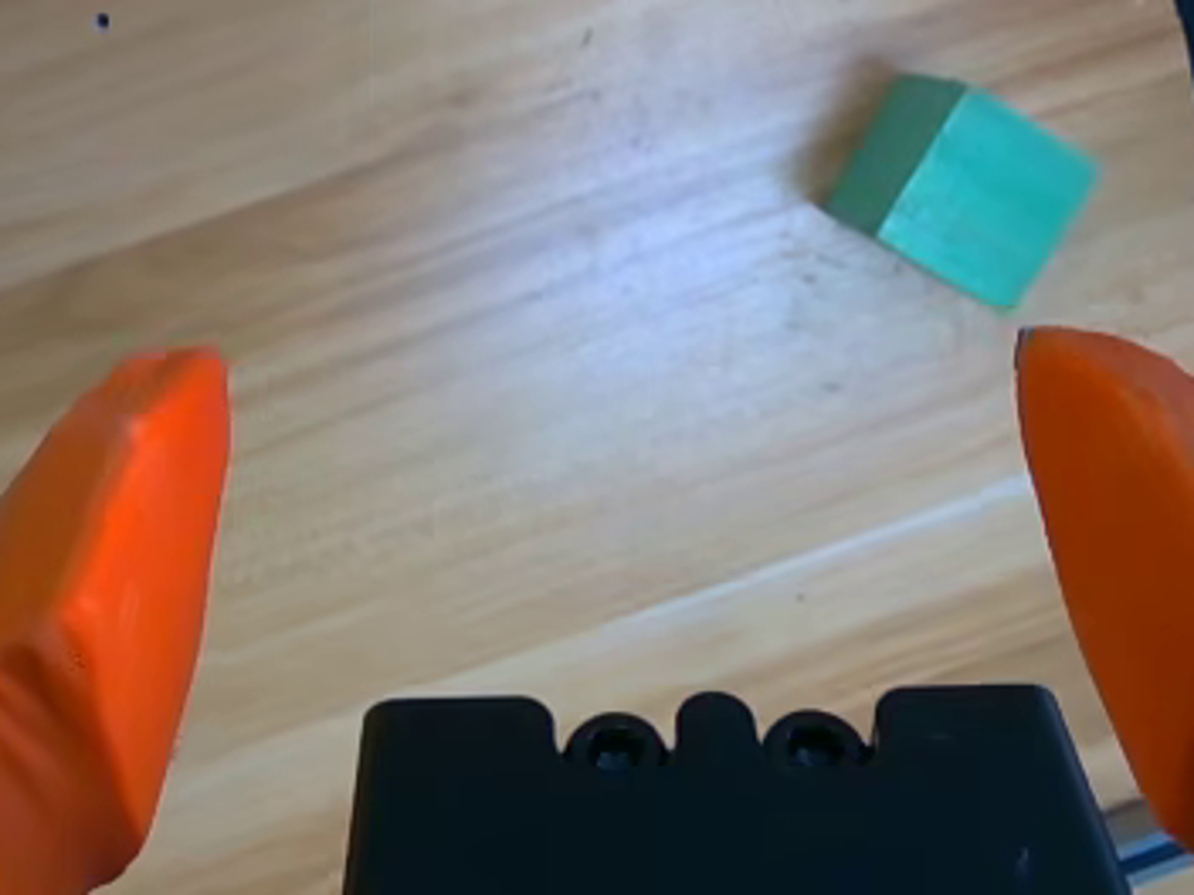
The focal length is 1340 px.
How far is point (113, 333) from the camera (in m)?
0.331
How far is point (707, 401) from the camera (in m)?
0.353
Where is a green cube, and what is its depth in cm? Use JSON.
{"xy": [958, 184], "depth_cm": 30.3}
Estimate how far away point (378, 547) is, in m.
0.353
